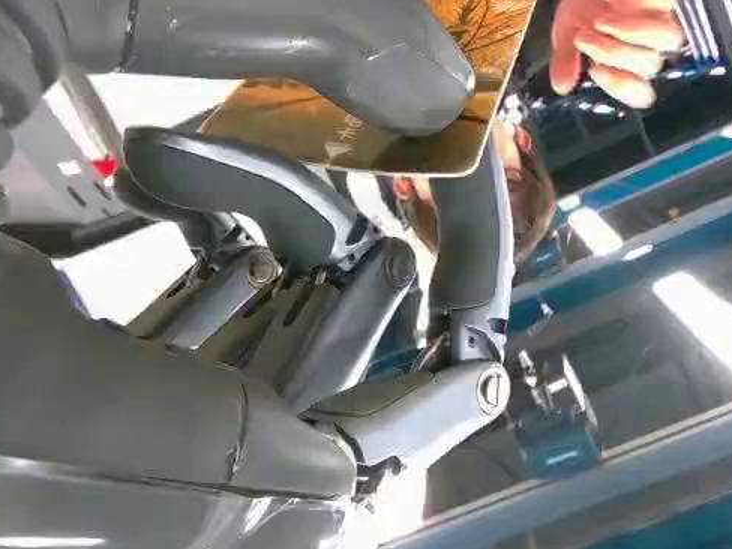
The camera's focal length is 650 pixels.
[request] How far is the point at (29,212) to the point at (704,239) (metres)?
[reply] 3.55 m.
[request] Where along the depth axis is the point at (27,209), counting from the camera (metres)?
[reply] 1.26 m.
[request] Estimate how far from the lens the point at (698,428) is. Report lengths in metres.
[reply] 2.16 m.
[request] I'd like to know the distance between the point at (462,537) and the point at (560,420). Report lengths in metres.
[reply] 0.64 m.
